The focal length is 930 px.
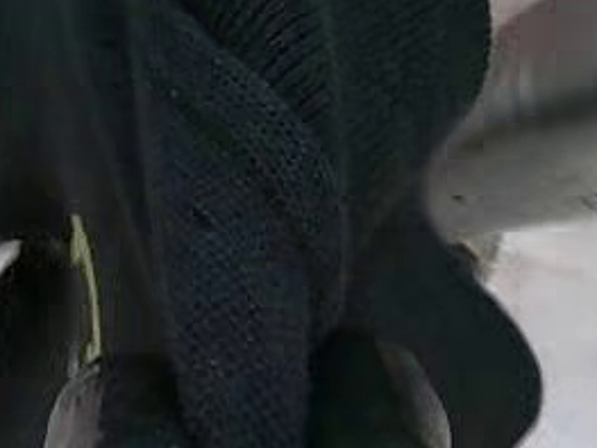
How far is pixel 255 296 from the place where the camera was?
7.3 cm

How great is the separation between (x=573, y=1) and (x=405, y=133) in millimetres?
312

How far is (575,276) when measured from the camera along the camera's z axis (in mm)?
1037

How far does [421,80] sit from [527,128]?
1.014 ft

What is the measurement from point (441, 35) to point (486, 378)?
62mm

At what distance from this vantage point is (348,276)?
8.6 cm

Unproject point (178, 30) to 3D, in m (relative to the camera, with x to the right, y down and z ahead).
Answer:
(-0.011, -0.016, 0.081)

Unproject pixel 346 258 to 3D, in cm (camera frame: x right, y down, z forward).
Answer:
(0.4, 0.3, 8.2)

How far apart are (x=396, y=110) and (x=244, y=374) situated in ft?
0.126

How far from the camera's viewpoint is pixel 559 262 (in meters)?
1.041

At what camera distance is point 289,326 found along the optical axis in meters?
0.073

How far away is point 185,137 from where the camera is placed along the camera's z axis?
0.077 meters

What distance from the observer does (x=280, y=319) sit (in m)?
0.073

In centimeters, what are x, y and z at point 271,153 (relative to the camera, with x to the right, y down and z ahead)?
(-0.2, -0.6, 7.7)

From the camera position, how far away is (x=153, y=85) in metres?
0.079

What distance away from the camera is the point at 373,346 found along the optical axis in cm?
7.8
